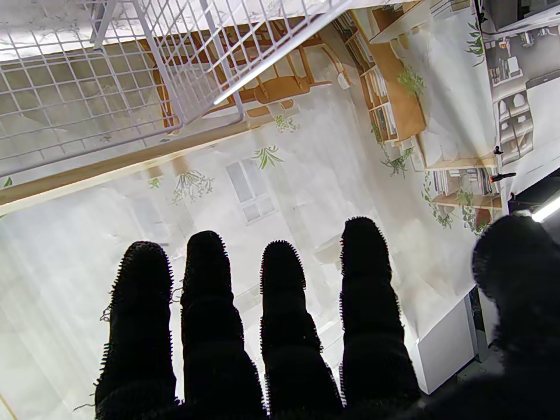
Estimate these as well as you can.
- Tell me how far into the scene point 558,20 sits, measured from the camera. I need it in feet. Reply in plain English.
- I'd estimate 7.3 feet.
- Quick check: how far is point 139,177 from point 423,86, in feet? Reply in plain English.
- Just about 3.5 feet.
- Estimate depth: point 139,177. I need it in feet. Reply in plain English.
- 2.2 feet from the camera.
